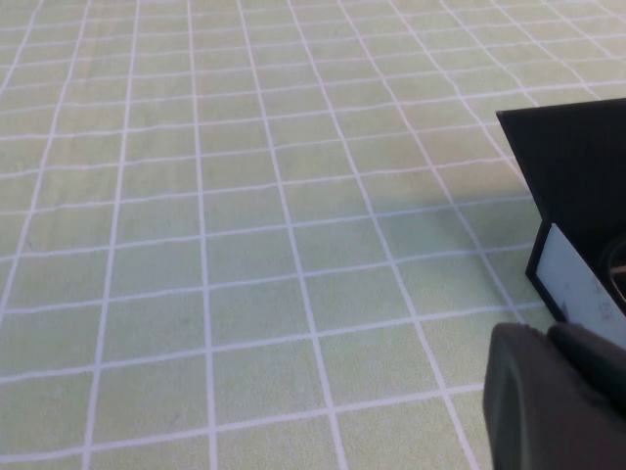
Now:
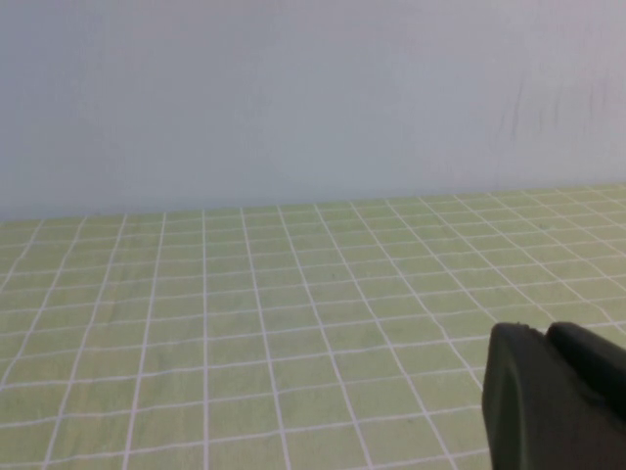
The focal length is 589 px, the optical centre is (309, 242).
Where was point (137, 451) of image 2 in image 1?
[128, 201]
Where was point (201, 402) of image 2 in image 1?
[194, 157]
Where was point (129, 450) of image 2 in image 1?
[119, 200]
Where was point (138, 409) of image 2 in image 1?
[126, 162]
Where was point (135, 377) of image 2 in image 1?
[120, 132]
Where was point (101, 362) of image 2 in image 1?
[82, 118]
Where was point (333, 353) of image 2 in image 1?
[334, 111]
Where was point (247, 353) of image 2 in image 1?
[241, 111]
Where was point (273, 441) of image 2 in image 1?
[270, 192]
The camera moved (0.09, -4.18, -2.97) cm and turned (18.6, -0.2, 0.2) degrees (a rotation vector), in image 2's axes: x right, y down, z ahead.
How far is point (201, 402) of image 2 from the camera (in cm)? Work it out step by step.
Match in image 1: (194, 157)
Lens distortion: small
With the camera's turn undone = (194, 157) rotated by (-18.6, 0.2, -0.2) degrees = (195, 350)
Shift in y = 350 − 402 = -52 px
Pixels from centre = 350 − 242 = 108 px
Depth = (focal length × move down − pixels from centre × move ahead) ÷ shift = (589 × (-4.18) − 108 × (-2.97)) ÷ (-52) = (-2462.02 − (-320.76)) ÷ (-52) = -2141.26 ÷ (-52) = 41.2 cm
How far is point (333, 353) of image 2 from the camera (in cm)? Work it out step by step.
Match in image 1: (334, 111)
Lens distortion: small
With the camera's turn undone = (334, 111) rotated by (-18.6, 0.2, -0.2) degrees = (335, 304)
Shift in y = 304 − 353 = -49 px
Pixels from centre = 304 − 242 = 62 px
Depth = (focal length × move down − pixels from centre × move ahead) ÷ shift = (589 × (-4.18) − 62 × (-2.97)) ÷ (-49) = (-2462.02 − (-184.14)) ÷ (-49) = -2277.88 ÷ (-49) = 46.5 cm
